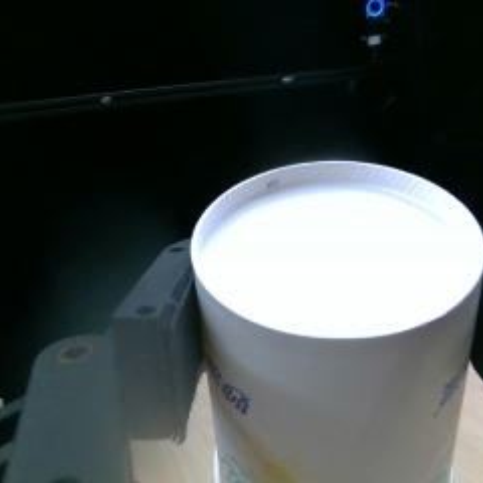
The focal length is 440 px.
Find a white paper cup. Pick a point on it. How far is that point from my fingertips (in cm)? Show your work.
Where the fingertips would meet: at (327, 266), depth ≈ 11.2 cm
White paper cup: at (339, 246), depth ≈ 8.5 cm
Forward = object depth - fingertip depth = 8.5 - 11.2 = -2.7 cm
Right of the fingertips ≈ 0.0 cm
Down from the fingertips ≈ -0.5 cm
Straight-line distance = sqrt(forward^2 + right^2 + down^2) = sqrt((-2.7)^2 + 0.0^2 + (-0.5)^2) = 2.7 cm
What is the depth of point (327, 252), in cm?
8.3
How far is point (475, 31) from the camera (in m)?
1.21
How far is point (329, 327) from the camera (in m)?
0.07
